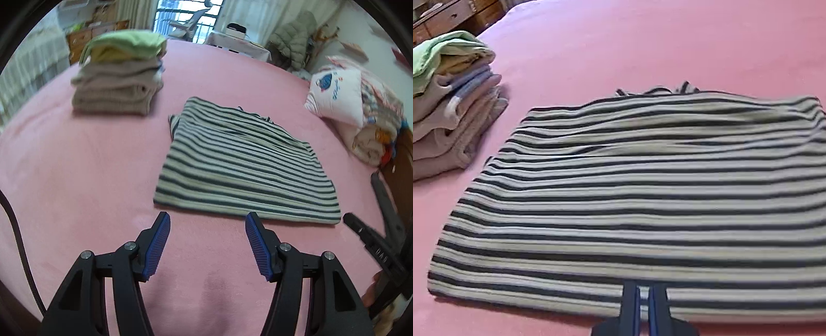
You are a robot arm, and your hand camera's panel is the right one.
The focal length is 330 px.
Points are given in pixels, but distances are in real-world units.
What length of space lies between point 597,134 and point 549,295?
0.230 m

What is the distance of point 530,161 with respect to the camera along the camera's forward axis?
0.433m

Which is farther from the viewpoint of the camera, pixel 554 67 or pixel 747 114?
pixel 554 67

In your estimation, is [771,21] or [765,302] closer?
[765,302]

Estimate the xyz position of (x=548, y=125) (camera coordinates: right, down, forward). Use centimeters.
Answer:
(-10.5, -6.4, 48.0)

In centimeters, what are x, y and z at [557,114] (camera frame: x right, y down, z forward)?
(-9.2, -7.9, 48.4)

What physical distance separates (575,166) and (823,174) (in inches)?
10.88

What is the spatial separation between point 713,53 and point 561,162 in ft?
1.074

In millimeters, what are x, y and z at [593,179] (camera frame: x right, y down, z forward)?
(-29, 12, 365)

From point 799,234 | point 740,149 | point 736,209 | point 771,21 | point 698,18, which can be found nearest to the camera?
point 799,234

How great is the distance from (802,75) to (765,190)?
0.842 ft

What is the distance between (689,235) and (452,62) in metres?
0.458

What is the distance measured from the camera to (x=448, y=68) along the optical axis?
0.473 metres

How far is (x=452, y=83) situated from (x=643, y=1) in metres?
0.650

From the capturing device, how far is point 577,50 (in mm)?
710

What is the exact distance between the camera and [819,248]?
0.226 m

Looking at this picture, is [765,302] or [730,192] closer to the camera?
[765,302]

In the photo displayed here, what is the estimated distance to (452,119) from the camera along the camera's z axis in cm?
44.9

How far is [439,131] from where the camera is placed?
18.51 inches

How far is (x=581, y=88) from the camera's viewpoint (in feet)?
1.824

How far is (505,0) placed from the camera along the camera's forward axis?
2.247 metres

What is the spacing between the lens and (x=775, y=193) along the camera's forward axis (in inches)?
11.26

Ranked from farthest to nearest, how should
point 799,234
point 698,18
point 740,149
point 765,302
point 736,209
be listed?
point 698,18, point 740,149, point 736,209, point 799,234, point 765,302
